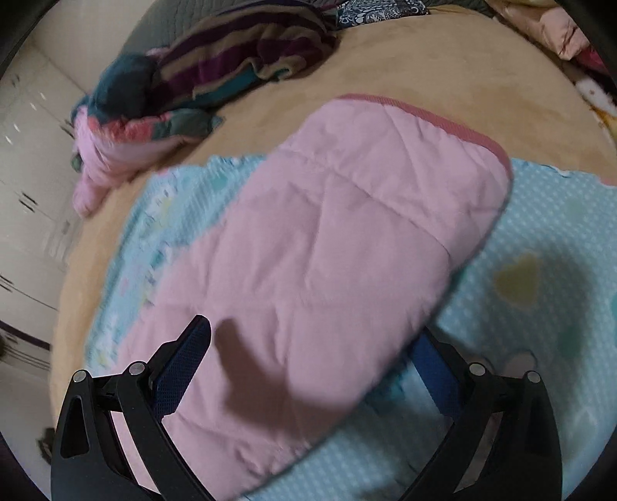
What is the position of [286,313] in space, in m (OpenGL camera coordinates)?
(-0.008, -0.025, -0.096)

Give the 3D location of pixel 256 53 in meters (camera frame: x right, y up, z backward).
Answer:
(-0.081, 0.325, -0.275)

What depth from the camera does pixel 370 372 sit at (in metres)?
0.077

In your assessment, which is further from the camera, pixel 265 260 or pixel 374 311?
pixel 265 260

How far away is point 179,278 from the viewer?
15.1 cm

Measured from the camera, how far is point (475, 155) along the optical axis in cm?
8.0

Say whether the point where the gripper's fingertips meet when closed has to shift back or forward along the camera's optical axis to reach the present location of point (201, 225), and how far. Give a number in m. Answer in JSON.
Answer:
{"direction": "forward", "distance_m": 0.081}

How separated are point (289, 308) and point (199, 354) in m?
0.049

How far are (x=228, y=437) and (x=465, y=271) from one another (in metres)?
0.144

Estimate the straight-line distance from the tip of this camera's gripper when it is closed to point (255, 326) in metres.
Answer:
0.037

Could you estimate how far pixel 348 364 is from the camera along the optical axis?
0.260 ft

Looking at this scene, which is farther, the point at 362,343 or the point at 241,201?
the point at 241,201

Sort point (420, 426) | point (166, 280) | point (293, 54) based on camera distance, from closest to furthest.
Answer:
point (420, 426)
point (166, 280)
point (293, 54)

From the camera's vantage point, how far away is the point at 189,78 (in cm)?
30.2

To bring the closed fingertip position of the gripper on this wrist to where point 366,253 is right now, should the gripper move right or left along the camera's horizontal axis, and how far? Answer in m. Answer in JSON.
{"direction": "right", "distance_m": 0.023}

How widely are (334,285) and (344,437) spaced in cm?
7.5

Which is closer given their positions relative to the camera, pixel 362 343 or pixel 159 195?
pixel 362 343

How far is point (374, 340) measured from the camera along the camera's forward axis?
79mm

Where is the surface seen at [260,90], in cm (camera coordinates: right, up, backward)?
(-7.5, 26.7, -31.7)

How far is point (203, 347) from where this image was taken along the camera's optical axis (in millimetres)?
100

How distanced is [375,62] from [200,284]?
0.308 metres

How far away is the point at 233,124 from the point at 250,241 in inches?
10.17

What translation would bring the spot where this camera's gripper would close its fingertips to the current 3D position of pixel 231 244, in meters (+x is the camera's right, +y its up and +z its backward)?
(-0.045, 0.042, -0.005)

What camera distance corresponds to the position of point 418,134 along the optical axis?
0.098 metres

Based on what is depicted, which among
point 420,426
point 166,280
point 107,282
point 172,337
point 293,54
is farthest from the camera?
point 107,282

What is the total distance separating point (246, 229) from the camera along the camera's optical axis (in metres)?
0.131

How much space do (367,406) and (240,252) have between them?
4.01 inches
